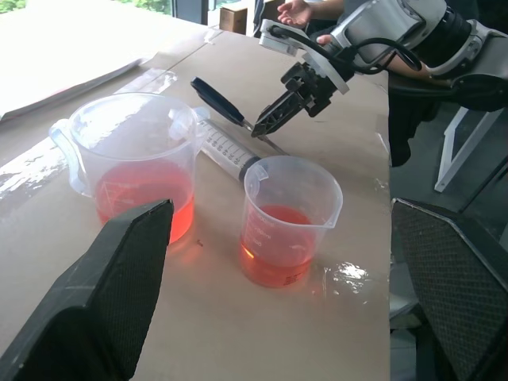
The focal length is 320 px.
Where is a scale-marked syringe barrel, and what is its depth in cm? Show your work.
Pixel: (230, 154)
Endpoints: (214, 160), (232, 138)
Apparent size = √((232 − 214)² + (160 − 138)²) = 28 px
Real size ≈ 3.3 cm
Depth = focal length × real size ÷ apparent size = 320 × 3.3 ÷ 28 = 37.7 cm
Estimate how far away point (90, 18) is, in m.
0.655
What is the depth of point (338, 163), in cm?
41.5
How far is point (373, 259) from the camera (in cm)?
31.1
